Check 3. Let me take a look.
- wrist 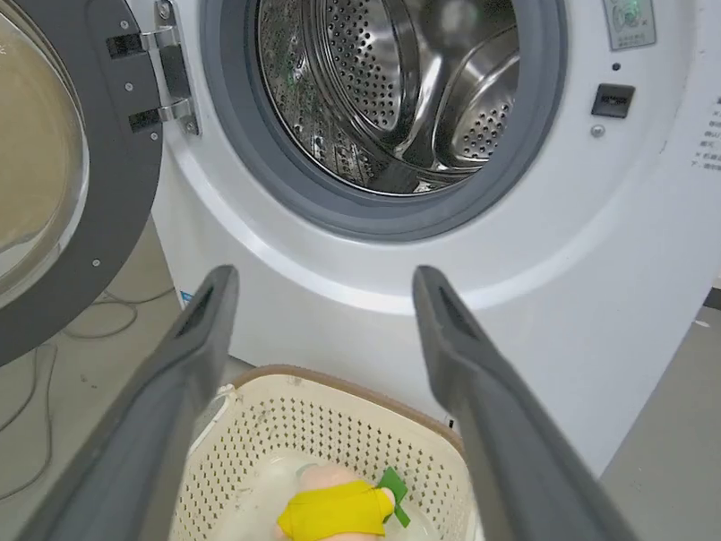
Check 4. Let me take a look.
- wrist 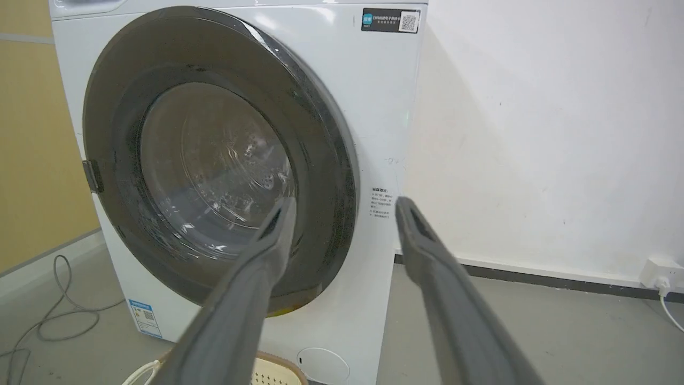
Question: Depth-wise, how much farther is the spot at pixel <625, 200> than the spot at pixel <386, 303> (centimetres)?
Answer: 31.5 cm.

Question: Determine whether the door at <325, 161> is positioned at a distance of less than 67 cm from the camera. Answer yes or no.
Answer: Yes.

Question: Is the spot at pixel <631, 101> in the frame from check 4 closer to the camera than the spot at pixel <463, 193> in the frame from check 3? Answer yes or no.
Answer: No.

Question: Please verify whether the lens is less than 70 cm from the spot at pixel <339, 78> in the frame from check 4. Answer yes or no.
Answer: Yes.

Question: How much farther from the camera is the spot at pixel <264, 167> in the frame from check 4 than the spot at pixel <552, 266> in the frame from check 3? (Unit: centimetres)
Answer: 6.7 cm.

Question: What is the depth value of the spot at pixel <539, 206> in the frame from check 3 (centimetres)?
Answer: 38.0 cm.

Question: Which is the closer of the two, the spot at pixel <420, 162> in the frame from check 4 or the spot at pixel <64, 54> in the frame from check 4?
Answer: The spot at pixel <64, 54> in the frame from check 4.

